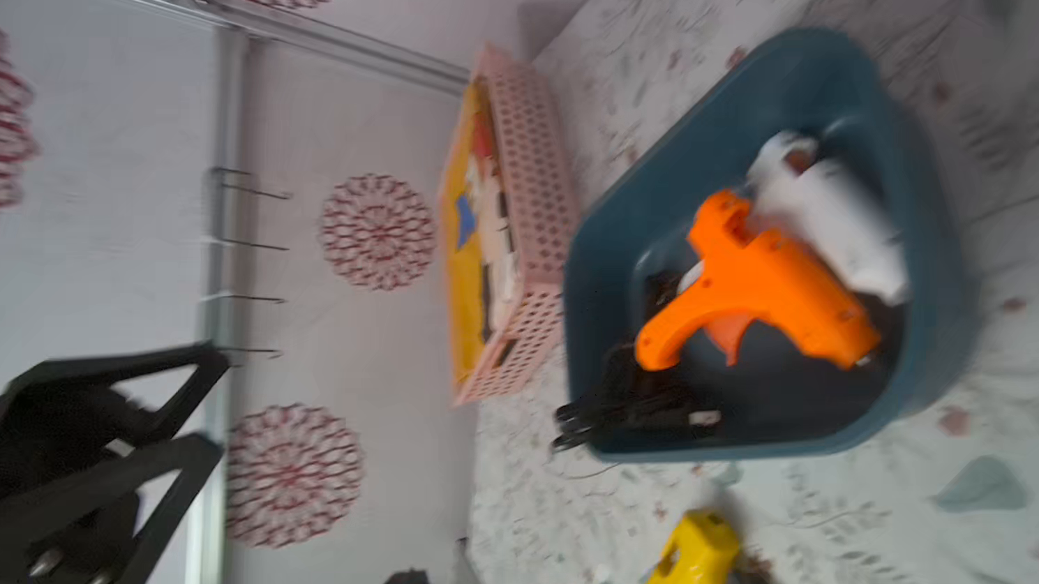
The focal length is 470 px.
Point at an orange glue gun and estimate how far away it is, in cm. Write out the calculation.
Location: (763, 278)
Edge pixels: (693, 283), (858, 363)
Size in pixels = √((858 - 693)² + (363 - 283)²) = 183 px
Real size ≈ 9.0 cm
Depth = focal length · real size / size in pixels = 470 · 9.0 / 183 = 23.1 cm
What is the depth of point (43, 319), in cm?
57.6
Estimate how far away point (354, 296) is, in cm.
73.6
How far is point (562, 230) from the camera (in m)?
0.45
